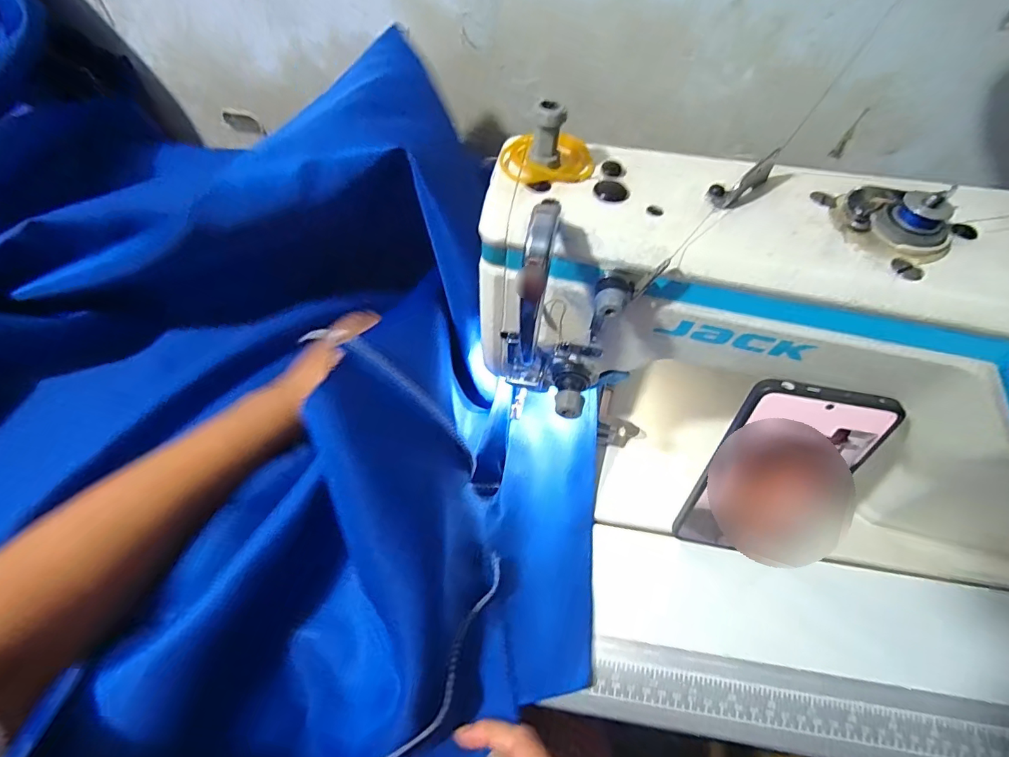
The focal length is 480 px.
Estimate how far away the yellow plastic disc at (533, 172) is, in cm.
25.3
